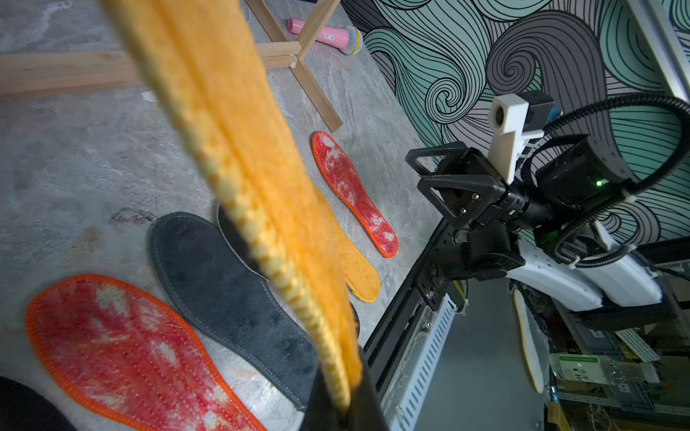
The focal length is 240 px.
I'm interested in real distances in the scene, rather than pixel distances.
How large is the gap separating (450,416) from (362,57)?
2.406 feet

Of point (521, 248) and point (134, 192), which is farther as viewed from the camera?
point (521, 248)

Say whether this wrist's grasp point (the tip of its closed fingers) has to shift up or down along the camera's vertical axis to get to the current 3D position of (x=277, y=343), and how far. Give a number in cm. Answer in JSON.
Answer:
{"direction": "down", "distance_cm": 7.8}

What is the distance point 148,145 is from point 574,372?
3.575ft

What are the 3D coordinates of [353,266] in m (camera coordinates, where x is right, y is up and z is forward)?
(0.020, -0.067, 0.368)

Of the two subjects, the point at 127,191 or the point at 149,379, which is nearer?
the point at 149,379

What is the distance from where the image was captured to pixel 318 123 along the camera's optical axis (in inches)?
17.15

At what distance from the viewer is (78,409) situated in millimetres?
176

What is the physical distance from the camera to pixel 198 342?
22.5 cm

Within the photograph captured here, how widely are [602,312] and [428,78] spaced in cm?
60.8

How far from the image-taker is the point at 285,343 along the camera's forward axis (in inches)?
10.72

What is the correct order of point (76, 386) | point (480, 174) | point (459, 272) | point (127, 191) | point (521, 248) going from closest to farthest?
point (76, 386)
point (127, 191)
point (480, 174)
point (521, 248)
point (459, 272)

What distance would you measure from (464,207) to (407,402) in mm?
275

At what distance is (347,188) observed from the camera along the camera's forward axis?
41.2 cm

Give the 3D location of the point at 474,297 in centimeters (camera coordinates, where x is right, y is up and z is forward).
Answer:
(31.6, -17.1, 56.7)

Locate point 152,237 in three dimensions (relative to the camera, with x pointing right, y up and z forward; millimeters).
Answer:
(-180, -16, 231)

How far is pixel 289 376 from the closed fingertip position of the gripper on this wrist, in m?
0.210

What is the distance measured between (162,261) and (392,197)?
394 millimetres

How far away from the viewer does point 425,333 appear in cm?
42.0

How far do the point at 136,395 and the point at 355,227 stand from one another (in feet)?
1.011

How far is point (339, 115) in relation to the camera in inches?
18.80

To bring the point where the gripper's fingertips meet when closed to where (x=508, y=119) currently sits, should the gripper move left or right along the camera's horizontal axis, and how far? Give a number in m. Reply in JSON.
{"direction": "right", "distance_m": 0.173}

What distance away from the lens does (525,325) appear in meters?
0.670

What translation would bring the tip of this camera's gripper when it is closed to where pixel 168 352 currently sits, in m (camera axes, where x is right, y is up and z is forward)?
(-0.151, -0.058, 0.116)

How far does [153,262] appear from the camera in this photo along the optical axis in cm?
22.7

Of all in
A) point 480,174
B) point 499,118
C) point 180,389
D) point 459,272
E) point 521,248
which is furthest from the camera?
point 459,272

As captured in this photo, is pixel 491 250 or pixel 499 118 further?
pixel 491 250
